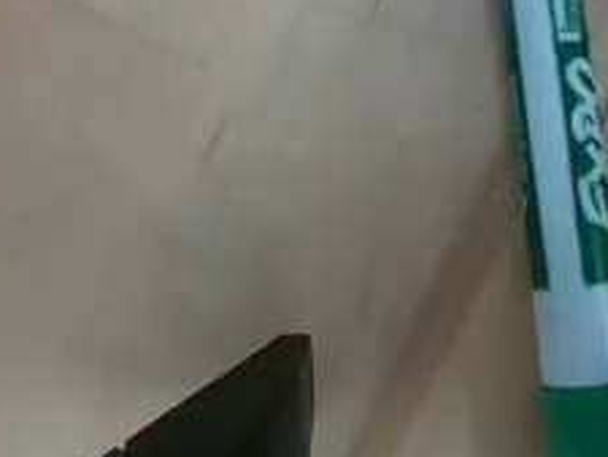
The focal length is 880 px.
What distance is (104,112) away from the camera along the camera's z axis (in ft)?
0.37

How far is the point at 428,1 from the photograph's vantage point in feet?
0.36

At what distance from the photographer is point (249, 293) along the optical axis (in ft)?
0.36

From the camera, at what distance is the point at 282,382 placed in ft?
0.30

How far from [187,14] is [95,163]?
0.86 inches

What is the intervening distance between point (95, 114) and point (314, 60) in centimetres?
2.8

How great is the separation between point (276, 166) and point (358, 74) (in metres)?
0.01

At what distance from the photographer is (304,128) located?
110 mm

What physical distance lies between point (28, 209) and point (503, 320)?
2.39 inches

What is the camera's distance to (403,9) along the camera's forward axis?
109 mm

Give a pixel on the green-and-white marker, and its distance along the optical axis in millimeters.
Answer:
[560,271], 99 millimeters

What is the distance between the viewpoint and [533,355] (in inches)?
4.16

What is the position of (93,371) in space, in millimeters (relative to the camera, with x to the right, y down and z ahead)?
(-26, 18, 113)

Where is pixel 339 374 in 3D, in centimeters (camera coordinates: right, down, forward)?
(0.5, 1.8, 10.9)

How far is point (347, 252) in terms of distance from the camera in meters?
0.11
